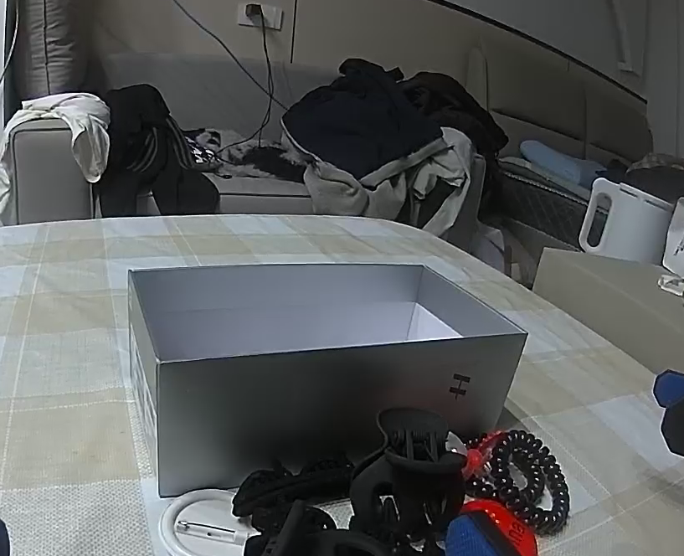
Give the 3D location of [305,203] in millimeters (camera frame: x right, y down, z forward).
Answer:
(-90, -192, 1328)

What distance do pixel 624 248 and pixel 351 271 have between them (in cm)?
87.3

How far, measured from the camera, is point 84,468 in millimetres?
190

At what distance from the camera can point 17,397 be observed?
226 mm

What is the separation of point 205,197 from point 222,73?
718mm

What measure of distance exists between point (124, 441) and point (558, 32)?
121.23 inches

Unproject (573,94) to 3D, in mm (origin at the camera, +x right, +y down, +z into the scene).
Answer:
(1351, -1071, 2602)

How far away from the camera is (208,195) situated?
1.209 m

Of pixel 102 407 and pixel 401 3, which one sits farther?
pixel 401 3

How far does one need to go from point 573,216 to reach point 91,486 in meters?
2.077

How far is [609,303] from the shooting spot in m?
0.476

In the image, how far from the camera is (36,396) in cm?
23.0

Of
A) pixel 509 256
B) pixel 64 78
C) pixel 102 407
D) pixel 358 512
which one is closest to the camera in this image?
pixel 358 512

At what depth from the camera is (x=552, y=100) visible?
2.519 m

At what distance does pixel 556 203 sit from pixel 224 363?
6.837 ft

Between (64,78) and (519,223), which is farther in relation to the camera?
(519,223)

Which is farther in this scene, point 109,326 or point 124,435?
point 109,326

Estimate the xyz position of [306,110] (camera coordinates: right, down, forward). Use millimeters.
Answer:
(-87, -511, 1511)

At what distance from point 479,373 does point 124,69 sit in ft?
5.608

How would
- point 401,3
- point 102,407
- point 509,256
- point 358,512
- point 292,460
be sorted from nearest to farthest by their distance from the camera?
point 358,512 < point 292,460 < point 102,407 < point 509,256 < point 401,3

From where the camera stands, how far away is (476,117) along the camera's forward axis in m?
1.647

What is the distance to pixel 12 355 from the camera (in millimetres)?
262

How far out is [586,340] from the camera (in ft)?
1.472
